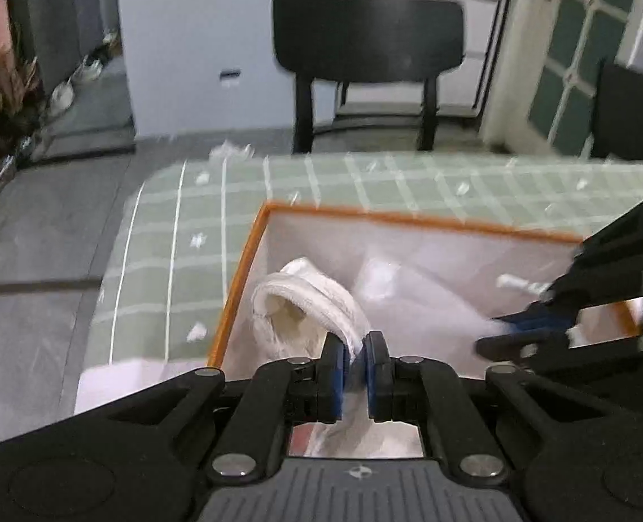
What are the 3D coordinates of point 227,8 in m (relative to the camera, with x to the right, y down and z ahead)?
(-0.397, -0.994, 1.440)

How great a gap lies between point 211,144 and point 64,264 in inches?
34.22

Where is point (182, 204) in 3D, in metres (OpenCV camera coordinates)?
(-0.144, -0.057, 0.418)

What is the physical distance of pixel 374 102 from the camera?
75.42 inches

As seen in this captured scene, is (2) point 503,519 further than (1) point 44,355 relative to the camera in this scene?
No

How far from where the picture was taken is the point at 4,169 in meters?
1.627

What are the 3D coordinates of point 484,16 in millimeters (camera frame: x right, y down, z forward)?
(733, -1125, 1607)

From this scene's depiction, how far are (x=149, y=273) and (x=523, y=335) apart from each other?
297mm

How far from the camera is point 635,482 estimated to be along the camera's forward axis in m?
0.041

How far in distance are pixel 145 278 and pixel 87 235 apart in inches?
51.75

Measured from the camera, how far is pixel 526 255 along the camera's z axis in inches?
9.70

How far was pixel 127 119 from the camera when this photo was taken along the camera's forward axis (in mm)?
2064

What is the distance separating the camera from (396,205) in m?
0.430

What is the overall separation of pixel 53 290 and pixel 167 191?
3.667 feet

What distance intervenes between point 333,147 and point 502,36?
97.4 centimetres

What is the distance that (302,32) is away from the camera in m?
0.712

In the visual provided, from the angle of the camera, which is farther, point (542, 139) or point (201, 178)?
point (542, 139)

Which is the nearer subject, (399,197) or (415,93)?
(399,197)

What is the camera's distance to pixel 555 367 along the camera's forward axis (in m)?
0.148

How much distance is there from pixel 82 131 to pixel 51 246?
3.046 feet

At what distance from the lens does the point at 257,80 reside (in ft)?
5.576

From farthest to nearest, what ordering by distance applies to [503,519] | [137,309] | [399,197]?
1. [399,197]
2. [137,309]
3. [503,519]

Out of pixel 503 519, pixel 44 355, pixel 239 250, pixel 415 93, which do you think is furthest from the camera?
pixel 415 93
